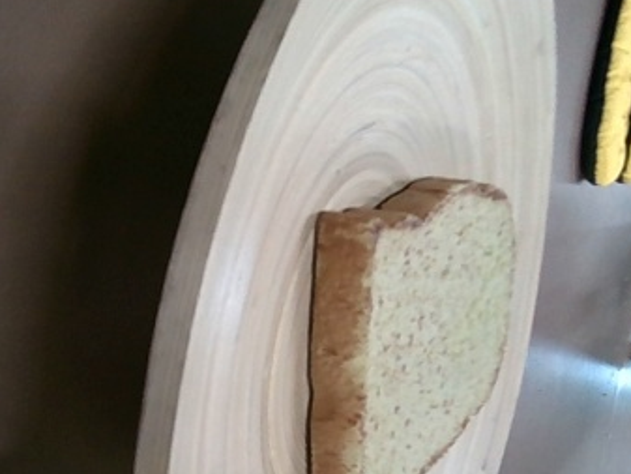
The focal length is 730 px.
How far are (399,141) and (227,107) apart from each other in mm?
118

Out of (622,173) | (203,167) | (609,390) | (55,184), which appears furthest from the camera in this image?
(609,390)

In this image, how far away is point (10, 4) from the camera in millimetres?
146

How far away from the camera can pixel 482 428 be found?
0.348 metres

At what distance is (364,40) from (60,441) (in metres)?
0.133

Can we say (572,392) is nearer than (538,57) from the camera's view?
No

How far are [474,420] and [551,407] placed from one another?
0.373 m

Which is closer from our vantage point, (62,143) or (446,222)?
(62,143)

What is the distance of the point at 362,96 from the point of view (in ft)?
0.711

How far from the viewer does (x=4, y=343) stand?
0.152 metres

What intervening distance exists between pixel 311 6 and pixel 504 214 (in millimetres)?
168

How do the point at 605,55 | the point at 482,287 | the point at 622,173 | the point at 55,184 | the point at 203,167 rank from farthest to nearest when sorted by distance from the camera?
1. the point at 622,173
2. the point at 605,55
3. the point at 482,287
4. the point at 55,184
5. the point at 203,167

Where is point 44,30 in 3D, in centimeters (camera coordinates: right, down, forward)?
(-5.8, -4.4, 15.3)

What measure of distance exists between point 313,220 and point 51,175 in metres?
0.077

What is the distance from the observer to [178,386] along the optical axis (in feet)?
0.386

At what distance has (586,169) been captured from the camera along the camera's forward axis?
60.4 cm

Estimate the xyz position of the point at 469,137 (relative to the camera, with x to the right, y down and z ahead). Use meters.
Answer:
(0.056, -0.036, 0.286)

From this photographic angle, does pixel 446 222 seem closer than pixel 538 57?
Yes

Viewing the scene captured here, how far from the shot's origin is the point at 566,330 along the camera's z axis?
26.62 inches

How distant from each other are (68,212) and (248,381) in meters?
0.065

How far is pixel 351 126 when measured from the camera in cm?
21.6

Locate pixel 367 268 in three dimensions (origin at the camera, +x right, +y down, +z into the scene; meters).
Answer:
(0.014, 0.009, 0.207)

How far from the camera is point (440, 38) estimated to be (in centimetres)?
24.4
